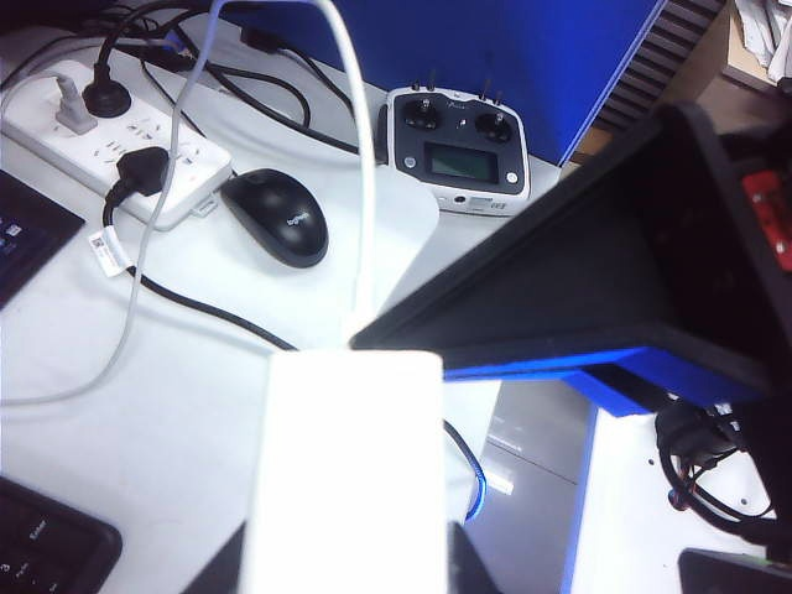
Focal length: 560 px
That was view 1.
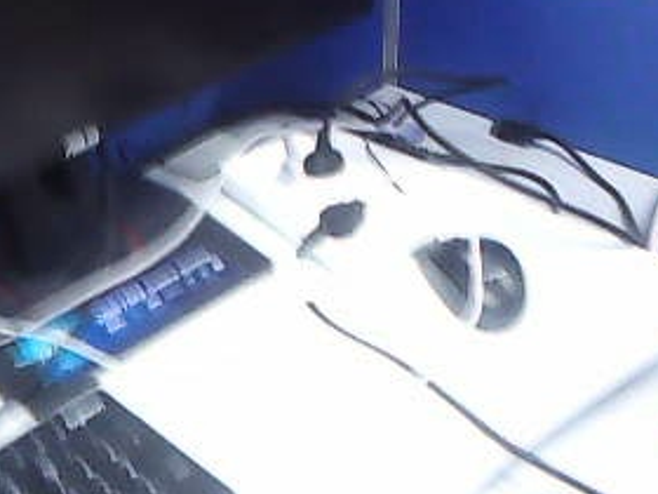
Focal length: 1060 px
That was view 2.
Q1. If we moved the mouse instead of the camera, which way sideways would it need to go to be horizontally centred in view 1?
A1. Right.

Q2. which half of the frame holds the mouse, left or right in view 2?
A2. Right.

